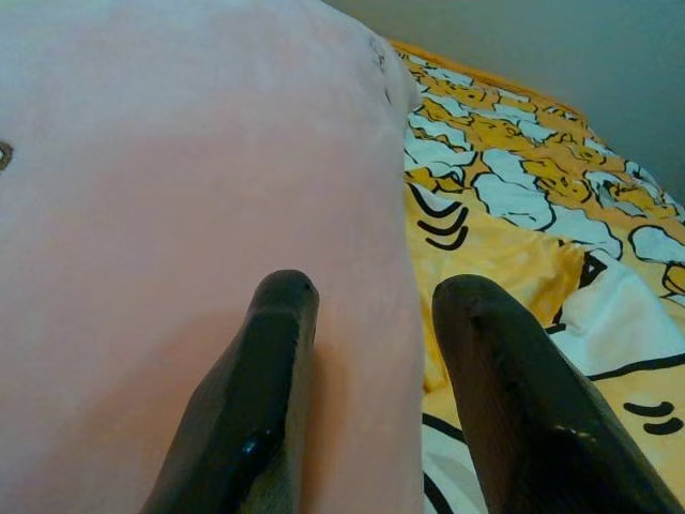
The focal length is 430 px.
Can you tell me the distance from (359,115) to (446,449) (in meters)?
0.158

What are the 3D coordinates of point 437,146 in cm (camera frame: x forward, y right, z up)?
(61.4, 13.4, 15.1)

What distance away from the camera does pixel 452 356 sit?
97mm

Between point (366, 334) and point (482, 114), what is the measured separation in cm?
82.1

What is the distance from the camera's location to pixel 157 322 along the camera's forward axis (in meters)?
0.108

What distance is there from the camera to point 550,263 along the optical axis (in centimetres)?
32.8

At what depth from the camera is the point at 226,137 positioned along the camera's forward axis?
149 mm

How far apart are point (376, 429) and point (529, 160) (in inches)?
26.55

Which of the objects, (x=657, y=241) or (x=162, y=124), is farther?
(x=657, y=241)

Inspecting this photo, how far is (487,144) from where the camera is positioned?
711 millimetres

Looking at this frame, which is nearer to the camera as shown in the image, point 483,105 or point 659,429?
point 659,429

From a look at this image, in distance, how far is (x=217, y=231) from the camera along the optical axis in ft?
0.418

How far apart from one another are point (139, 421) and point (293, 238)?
6.6cm

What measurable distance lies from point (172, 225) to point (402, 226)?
0.106 m

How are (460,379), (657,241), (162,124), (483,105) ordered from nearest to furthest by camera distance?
(460,379) → (162,124) → (657,241) → (483,105)

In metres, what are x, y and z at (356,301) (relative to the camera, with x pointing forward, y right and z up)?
(0.139, 0.005, -0.015)

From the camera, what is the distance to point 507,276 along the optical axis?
0.325 metres

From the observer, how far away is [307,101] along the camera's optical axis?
0.184 meters

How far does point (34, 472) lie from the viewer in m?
0.090

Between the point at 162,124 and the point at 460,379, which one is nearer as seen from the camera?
the point at 460,379

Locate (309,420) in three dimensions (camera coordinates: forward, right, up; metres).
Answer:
(0.110, -0.008, -0.042)

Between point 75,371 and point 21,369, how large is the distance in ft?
0.034

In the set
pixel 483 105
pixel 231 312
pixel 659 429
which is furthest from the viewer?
pixel 483 105
